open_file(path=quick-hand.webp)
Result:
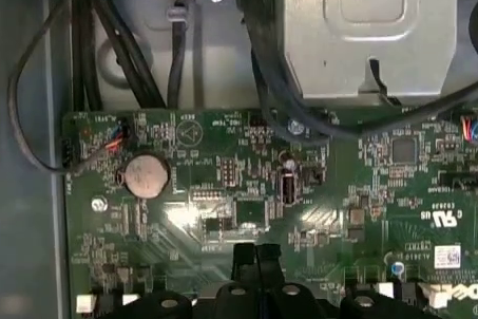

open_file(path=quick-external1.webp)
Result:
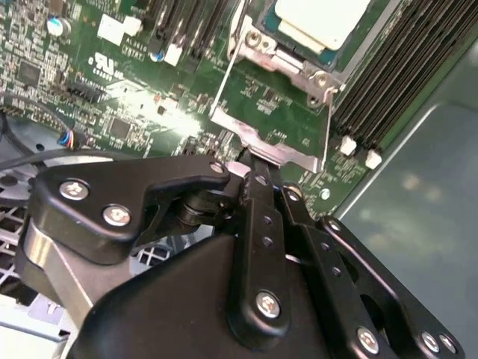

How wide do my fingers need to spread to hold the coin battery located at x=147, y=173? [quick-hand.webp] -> Probably around 2.1 cm.
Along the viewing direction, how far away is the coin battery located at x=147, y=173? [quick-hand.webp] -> 19.3 cm, roughly.
